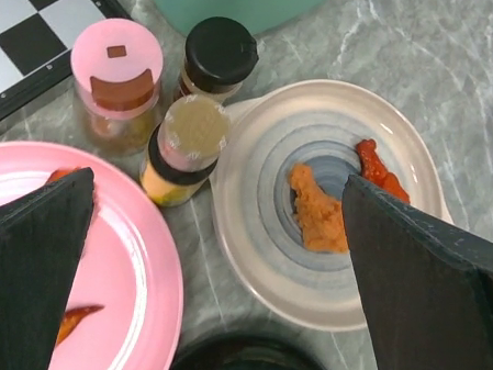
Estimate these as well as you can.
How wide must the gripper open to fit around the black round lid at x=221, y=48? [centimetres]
4.0 cm
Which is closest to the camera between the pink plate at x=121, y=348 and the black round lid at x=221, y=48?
the black round lid
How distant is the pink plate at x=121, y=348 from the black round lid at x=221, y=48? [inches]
8.0 in
